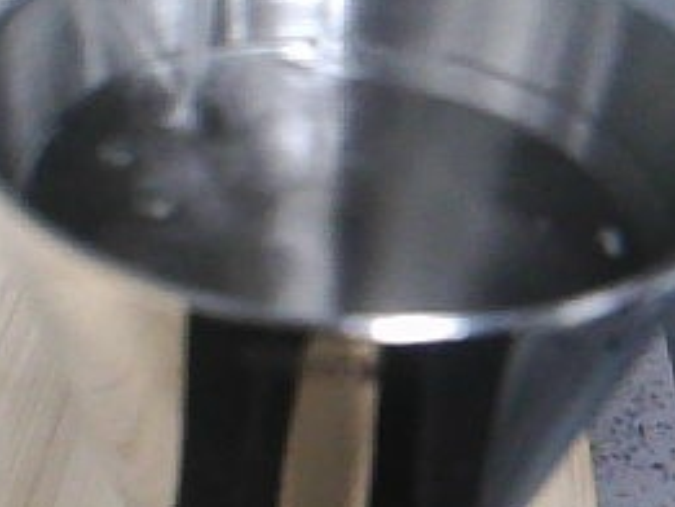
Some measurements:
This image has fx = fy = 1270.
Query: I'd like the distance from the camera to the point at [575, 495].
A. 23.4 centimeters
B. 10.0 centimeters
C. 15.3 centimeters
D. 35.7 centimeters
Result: A
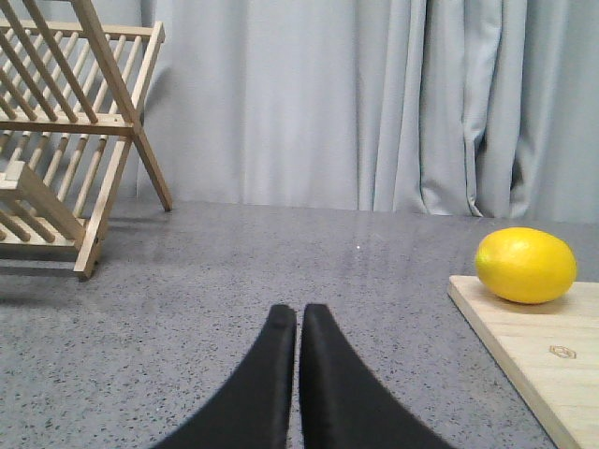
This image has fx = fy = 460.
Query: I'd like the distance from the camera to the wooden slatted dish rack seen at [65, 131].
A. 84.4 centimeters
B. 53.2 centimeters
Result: B
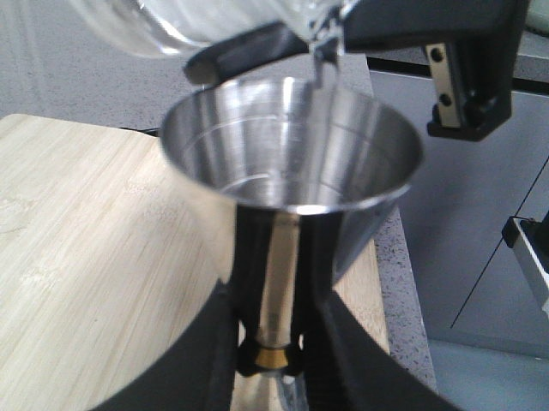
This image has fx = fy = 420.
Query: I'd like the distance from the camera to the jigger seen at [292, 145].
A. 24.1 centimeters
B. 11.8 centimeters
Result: B
